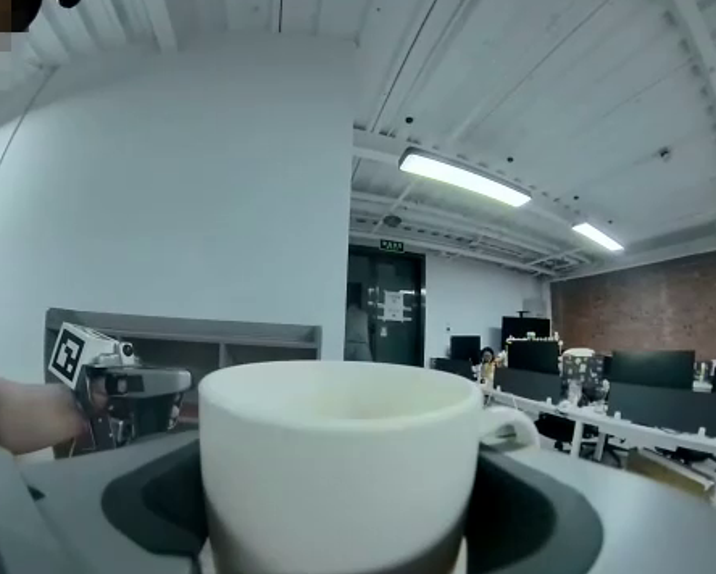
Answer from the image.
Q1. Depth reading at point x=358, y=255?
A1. It's roughly 3.84 m from the lens.

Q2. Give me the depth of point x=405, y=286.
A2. Somewhere near 3.97 m.

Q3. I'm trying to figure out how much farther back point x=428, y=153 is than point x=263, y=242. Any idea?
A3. It's 0.75 m farther away.

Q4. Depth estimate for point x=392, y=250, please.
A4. Looks like 3.22 m.

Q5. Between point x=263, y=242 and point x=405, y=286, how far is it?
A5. Roughly 3.38 m in a straight line.

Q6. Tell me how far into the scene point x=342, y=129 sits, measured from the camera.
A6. 0.95 m, roughly.

